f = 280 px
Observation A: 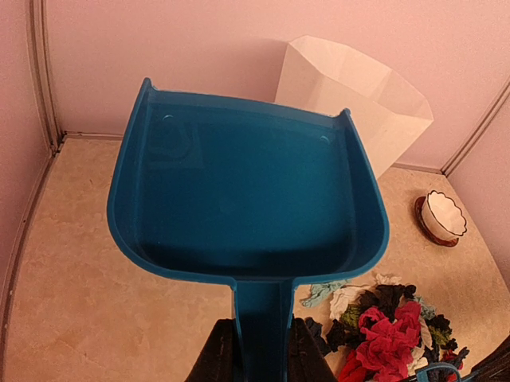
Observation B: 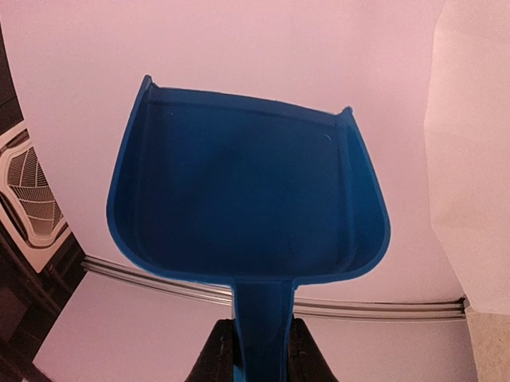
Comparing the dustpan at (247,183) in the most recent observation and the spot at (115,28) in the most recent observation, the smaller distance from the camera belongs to the dustpan at (247,183) in the most recent observation.
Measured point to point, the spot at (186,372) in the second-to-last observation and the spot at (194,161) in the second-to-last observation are 302 mm apart.
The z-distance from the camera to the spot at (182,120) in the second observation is 141 mm.
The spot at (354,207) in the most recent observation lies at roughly 134 mm from the camera.
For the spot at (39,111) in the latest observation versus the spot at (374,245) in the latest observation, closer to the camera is the spot at (374,245) in the latest observation.
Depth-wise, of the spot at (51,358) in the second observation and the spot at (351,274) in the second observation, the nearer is the spot at (351,274) in the second observation.
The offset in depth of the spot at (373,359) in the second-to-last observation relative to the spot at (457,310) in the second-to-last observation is -132 mm.
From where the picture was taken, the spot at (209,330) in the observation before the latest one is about 345 mm away.
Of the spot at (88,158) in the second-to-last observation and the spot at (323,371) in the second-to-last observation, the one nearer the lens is the spot at (323,371) in the second-to-last observation.
